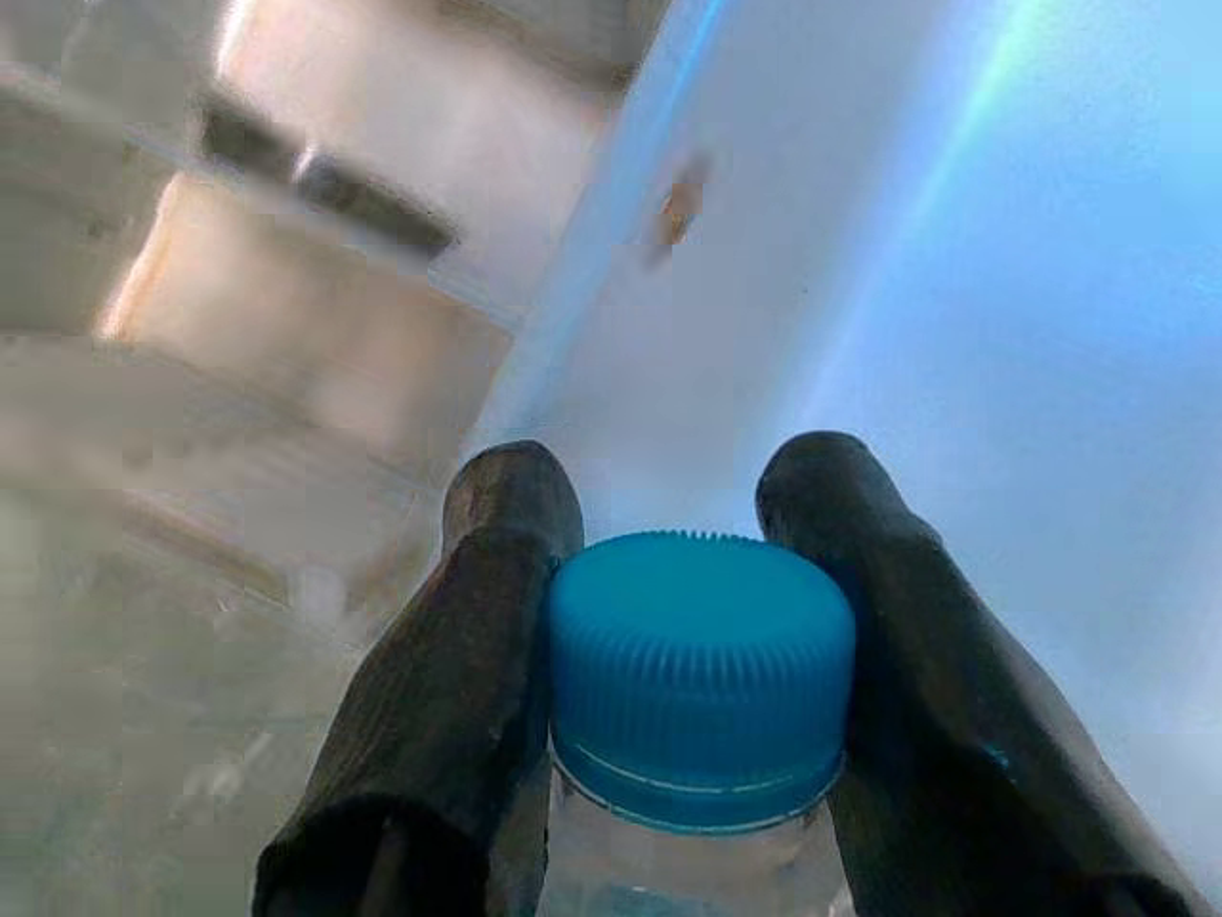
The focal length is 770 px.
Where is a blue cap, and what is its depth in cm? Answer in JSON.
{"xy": [701, 650], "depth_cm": 6.4}
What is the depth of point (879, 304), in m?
0.156
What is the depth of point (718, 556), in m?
0.077
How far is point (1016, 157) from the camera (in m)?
0.150
